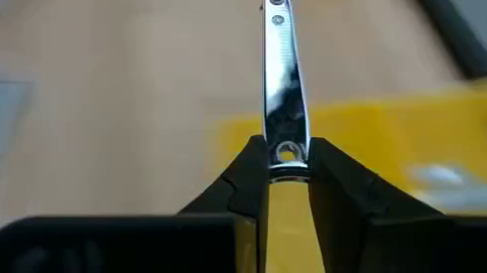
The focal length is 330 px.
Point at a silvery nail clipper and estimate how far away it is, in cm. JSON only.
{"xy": [281, 82], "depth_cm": 11.1}
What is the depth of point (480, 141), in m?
0.28
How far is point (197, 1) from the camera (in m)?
0.33
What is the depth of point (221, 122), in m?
0.27
